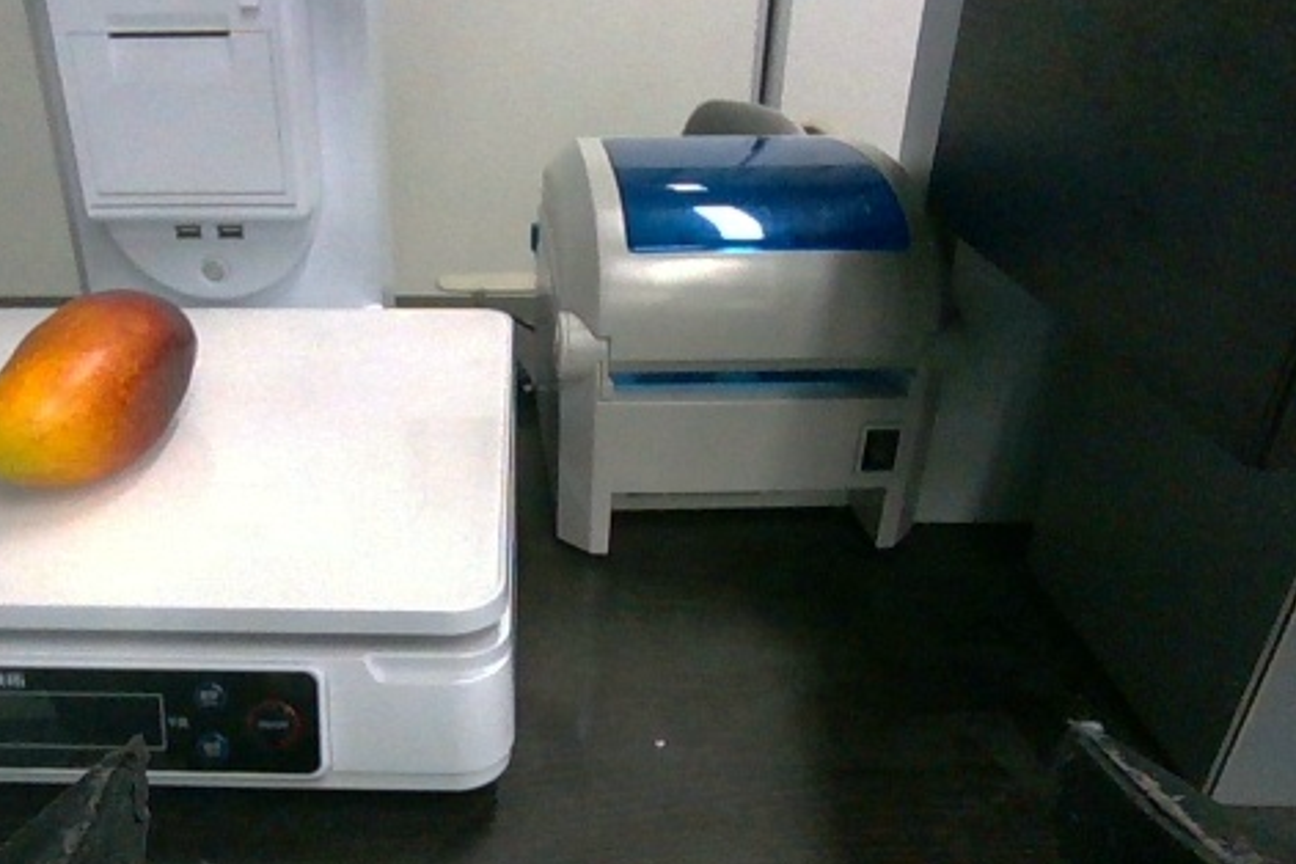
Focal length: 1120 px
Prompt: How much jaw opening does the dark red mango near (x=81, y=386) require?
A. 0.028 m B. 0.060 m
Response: B

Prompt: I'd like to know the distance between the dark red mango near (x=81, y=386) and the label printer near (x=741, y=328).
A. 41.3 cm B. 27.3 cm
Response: B

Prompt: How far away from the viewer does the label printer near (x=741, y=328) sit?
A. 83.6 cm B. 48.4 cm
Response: B

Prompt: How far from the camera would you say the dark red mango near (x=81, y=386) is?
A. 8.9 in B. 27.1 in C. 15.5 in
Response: C

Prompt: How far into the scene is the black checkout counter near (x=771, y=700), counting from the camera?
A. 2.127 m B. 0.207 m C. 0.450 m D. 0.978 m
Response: C

